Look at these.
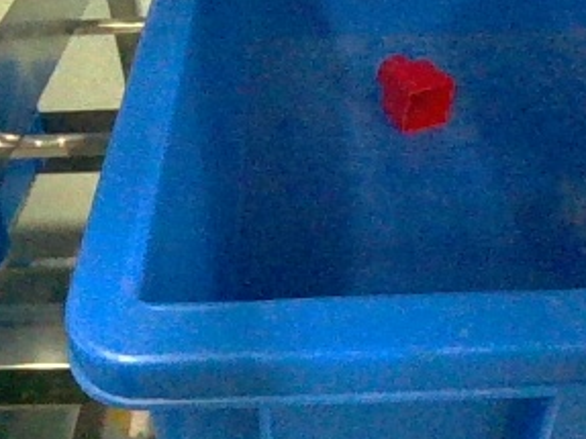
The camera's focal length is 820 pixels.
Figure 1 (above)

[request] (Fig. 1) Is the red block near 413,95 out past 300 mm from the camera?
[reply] yes
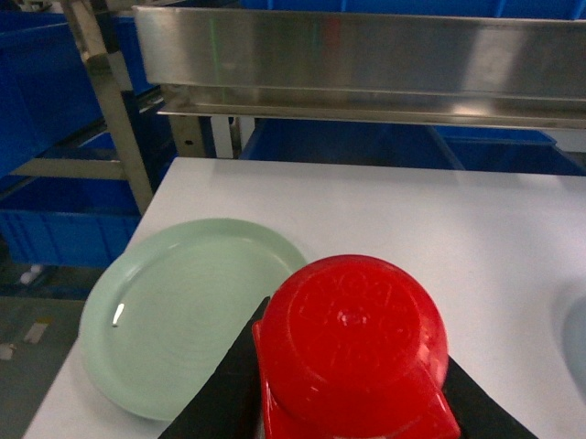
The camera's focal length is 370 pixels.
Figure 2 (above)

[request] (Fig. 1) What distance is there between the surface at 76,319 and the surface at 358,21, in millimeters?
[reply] 494 mm
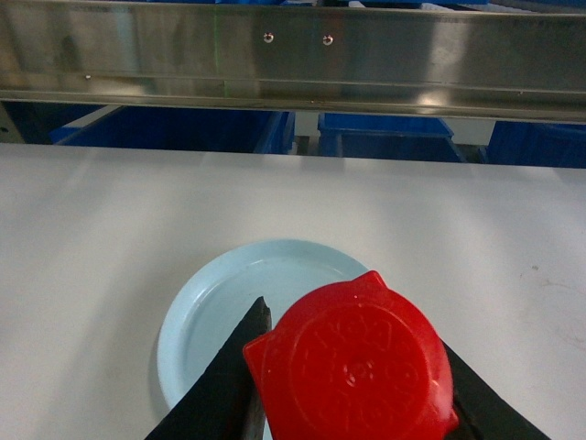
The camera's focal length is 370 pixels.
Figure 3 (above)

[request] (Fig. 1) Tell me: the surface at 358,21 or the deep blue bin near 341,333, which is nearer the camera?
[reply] the deep blue bin near 341,333
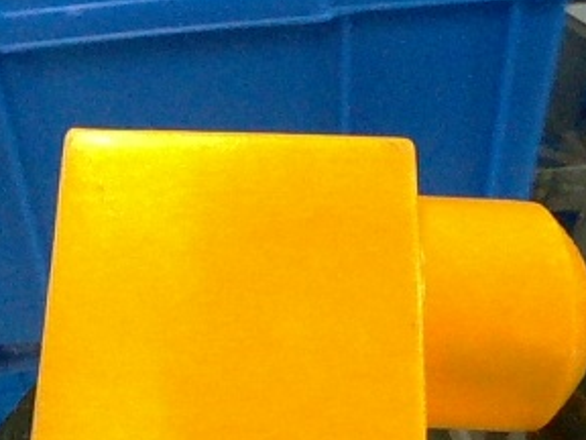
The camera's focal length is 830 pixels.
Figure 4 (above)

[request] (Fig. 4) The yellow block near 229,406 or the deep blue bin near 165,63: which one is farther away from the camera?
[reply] the deep blue bin
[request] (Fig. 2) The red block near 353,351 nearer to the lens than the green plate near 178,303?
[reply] yes
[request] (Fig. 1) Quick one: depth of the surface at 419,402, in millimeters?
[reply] 195 mm
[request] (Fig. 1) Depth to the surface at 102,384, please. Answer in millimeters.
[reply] 172 mm
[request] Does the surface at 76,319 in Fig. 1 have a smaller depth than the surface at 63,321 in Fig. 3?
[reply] yes
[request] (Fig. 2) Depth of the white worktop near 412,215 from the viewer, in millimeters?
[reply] 393 mm
